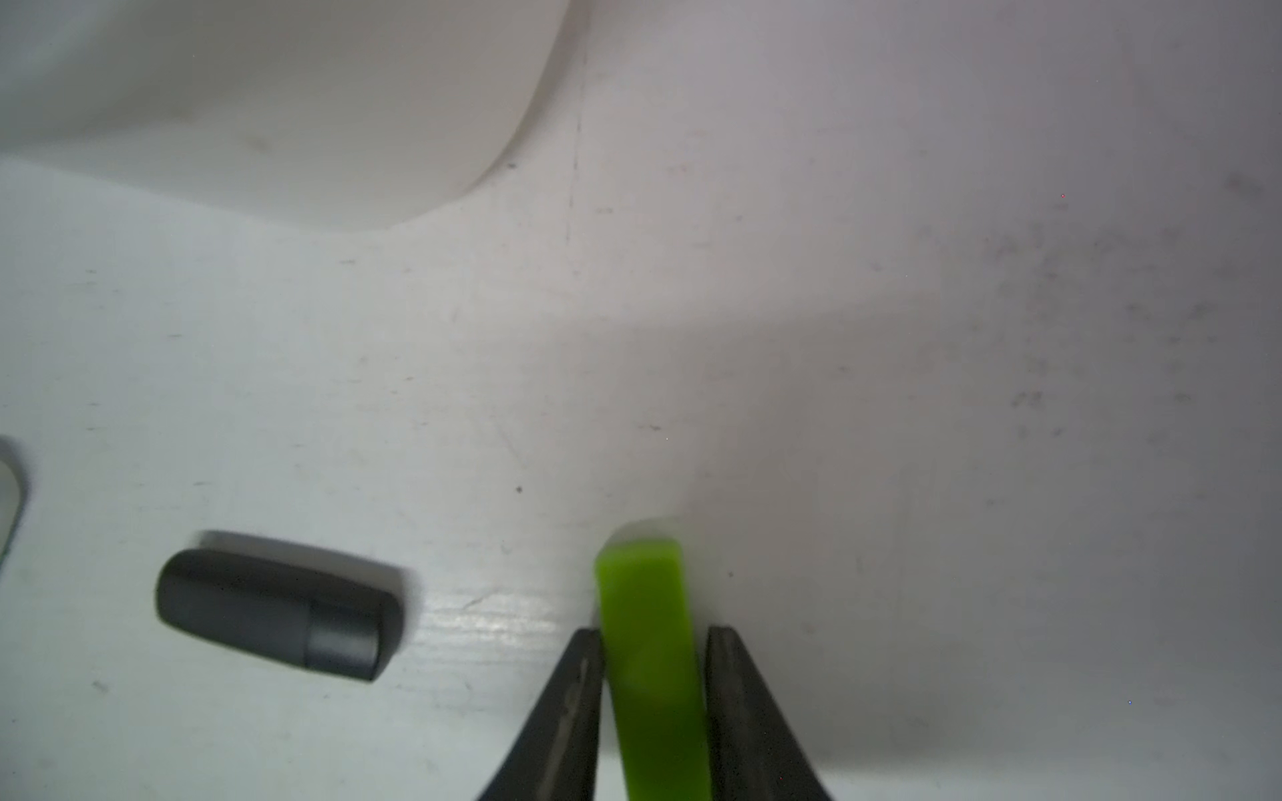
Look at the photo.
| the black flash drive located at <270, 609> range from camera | 9.3 cm |
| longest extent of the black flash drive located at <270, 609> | 5.2 cm |
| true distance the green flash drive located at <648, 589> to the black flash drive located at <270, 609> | 7.9 cm |
